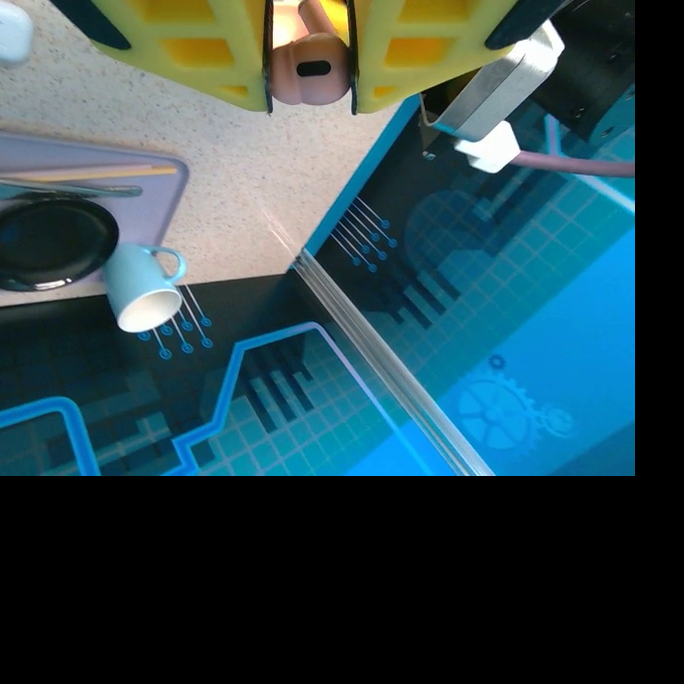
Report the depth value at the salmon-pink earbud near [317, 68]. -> 8.2 centimetres
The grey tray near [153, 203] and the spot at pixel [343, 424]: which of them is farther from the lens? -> the spot at pixel [343, 424]
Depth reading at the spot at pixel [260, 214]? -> 69.4 centimetres
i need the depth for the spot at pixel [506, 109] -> 13.7 centimetres
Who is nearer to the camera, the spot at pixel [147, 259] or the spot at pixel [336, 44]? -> the spot at pixel [336, 44]
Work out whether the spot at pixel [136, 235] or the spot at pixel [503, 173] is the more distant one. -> the spot at pixel [503, 173]
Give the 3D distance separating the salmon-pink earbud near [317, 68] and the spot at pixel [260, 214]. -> 62.0 centimetres
